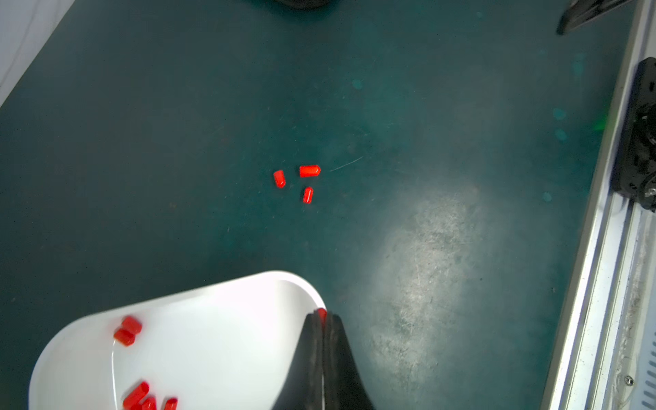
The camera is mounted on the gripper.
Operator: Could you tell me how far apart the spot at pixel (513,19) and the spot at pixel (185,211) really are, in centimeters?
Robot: roughly 50.9 cm
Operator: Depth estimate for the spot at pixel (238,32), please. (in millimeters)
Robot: Its depth is about 294 mm.
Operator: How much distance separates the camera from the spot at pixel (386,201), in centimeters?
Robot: 28.7 cm.
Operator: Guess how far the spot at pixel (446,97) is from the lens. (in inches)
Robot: Roughly 12.1 in from the viewpoint.
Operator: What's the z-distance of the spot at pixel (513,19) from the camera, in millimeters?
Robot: The camera is 330 mm from the spot at pixel (513,19).
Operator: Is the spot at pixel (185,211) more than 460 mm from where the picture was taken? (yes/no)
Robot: no
